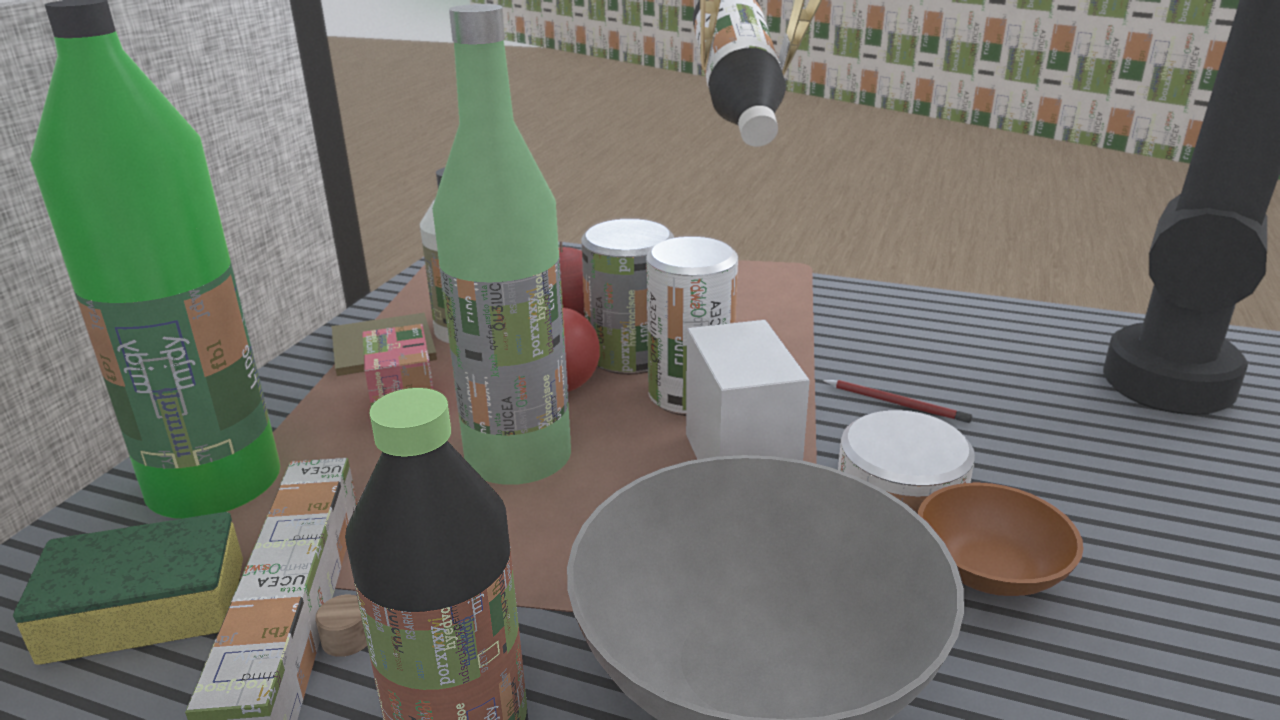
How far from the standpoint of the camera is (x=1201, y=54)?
121.05 inches

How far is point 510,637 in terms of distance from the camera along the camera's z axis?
16.27 inches

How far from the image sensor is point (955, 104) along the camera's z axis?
372.5 cm

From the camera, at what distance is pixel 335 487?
0.567 metres

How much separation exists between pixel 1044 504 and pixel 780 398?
0.170 metres

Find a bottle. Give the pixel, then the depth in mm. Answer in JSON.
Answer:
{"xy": [434, 573], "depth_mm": 367}

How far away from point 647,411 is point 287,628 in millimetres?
324

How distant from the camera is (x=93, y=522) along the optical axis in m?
0.609

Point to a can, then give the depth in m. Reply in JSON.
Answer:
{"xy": [906, 454], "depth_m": 0.600}

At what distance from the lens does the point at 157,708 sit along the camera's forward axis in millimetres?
475

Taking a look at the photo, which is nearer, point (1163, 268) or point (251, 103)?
point (1163, 268)

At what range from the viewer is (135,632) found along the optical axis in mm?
503

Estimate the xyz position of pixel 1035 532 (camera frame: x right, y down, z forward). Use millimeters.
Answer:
(239, 104, 565)

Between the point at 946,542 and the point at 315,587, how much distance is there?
1.206 feet

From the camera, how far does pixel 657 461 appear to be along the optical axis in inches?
25.87

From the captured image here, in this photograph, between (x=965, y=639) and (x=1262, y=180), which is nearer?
(x=965, y=639)

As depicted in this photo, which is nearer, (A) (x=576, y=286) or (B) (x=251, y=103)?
(A) (x=576, y=286)

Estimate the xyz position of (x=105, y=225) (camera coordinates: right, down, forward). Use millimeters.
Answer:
(-293, -74, 512)

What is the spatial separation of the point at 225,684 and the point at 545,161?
3.055m
